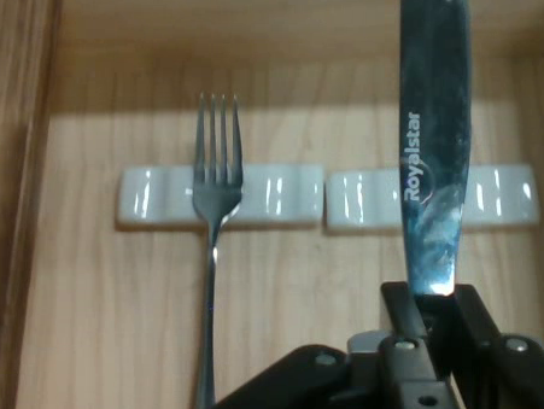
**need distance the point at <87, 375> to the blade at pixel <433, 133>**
I'd say 0.285 m.

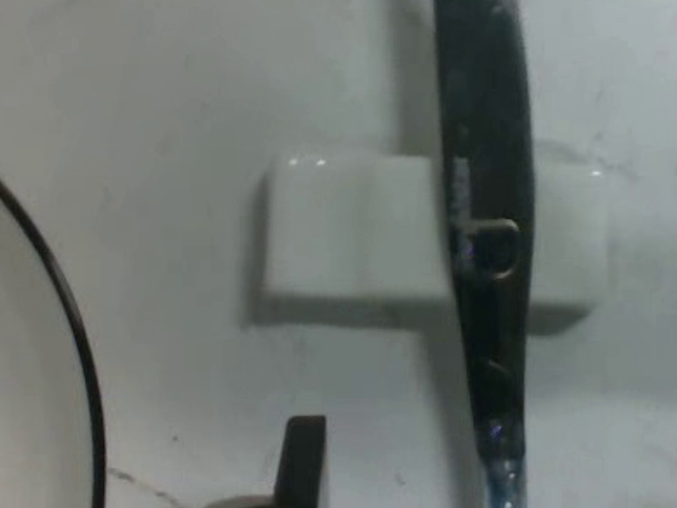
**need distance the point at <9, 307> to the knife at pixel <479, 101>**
I'd say 0.108 m.

